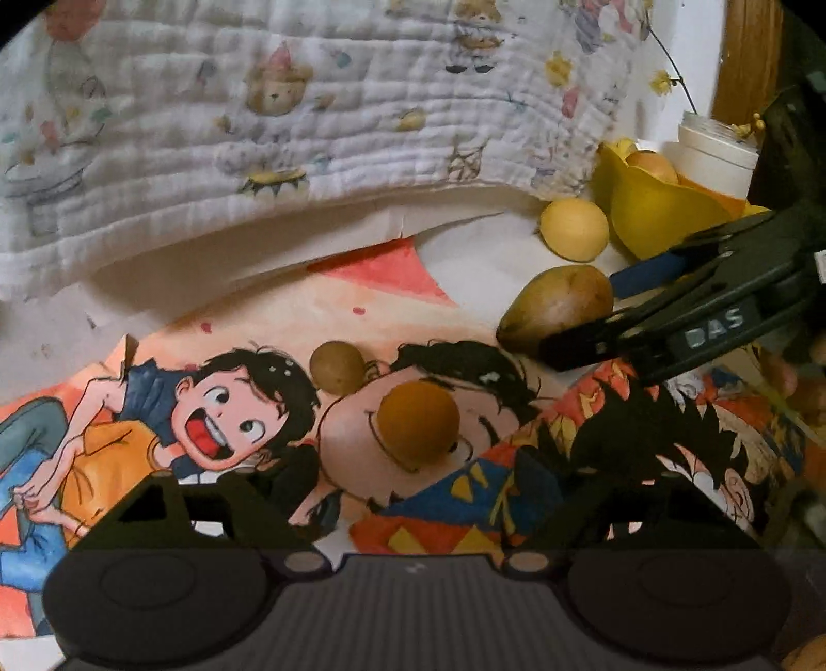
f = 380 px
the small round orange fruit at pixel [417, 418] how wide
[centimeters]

Best guess: 3.5cm.

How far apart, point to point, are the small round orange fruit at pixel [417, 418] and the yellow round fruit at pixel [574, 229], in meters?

Close to 0.228m.

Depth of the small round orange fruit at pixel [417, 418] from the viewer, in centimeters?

The camera is 15.3cm from the small round orange fruit at pixel [417, 418].

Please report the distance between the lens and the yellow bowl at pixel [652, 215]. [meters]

The camera is 0.262m from the yellow bowl at pixel [652, 215].

